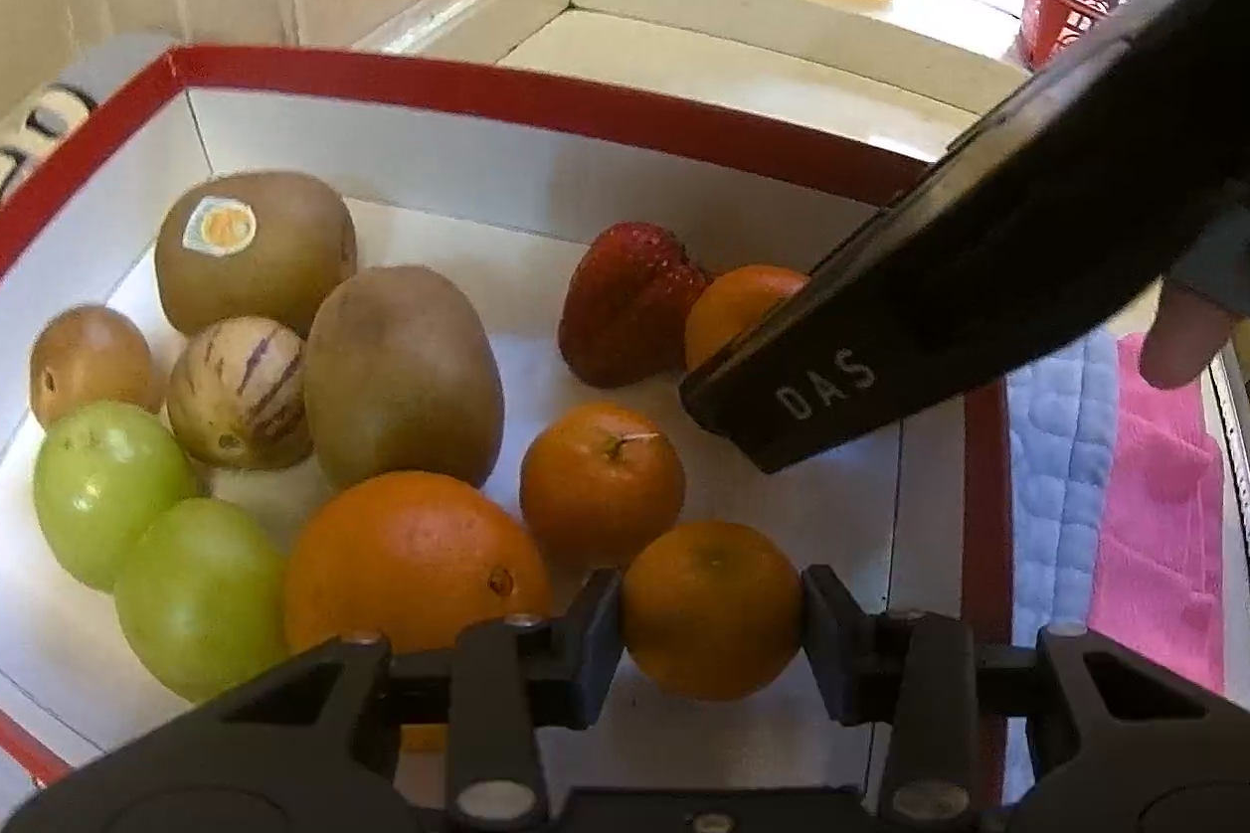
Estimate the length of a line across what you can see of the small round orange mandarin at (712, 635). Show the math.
Physical size ≈ 3.3 cm
Edge pixels: (712, 519), (712, 702)
Apparent size = 702 - 519 = 183 px
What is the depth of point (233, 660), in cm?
12.5
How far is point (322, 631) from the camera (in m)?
0.121
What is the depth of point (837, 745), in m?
0.165
